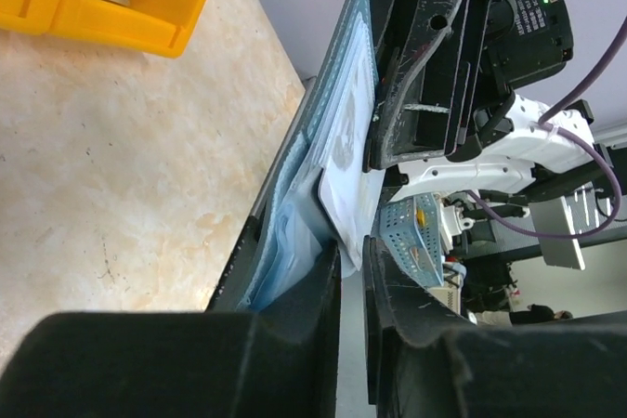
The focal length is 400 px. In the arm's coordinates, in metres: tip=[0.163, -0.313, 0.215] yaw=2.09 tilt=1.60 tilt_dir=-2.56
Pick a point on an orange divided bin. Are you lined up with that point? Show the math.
Orange divided bin: pixel (30, 2)
Going straight down, the gripper lands at: (357, 247)
Offset right in the image ≈ -0.113 m
Offset up in the image ≈ 0.143 m
Image right, in the arm's axes = (cos(yaw), sin(yaw)) = (cos(2.09), sin(2.09)) = (-0.496, 0.868)
Image up, in the arm's axes = (-sin(yaw), cos(yaw)) = (-0.868, -0.496)
Move = offset right × image right + offset up × image up = -0.113 × (-0.496, 0.868) + 0.143 × (-0.868, -0.496) = (-0.068, -0.169) m
New position = tip + move = (0.163, -0.313) + (-0.068, -0.169) = (0.095, -0.482) m
Distance to move = √((-0.068)² + (-0.169)²) = 0.182 m
Lined up (within 0.02 m)? 0.182 ≥ 0.02, so no
